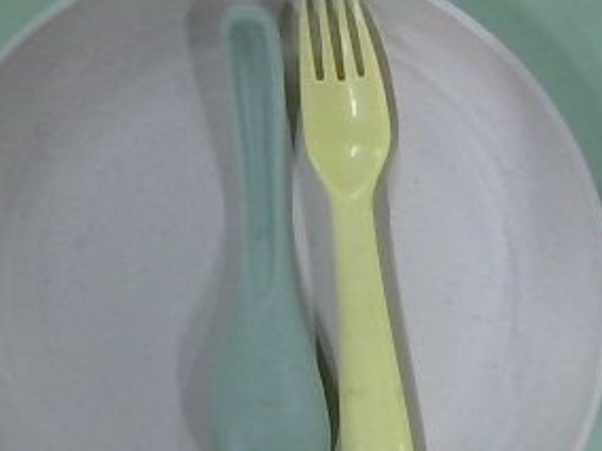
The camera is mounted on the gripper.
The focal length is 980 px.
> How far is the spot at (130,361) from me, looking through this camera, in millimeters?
Its depth is about 305 mm.
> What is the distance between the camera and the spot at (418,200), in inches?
It's 11.5 in away.
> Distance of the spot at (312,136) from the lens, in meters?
Depth: 0.288 m.
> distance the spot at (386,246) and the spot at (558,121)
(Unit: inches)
I'd say 2.5 in.
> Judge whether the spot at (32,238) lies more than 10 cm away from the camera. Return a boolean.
True
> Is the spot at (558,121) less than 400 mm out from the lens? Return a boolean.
True
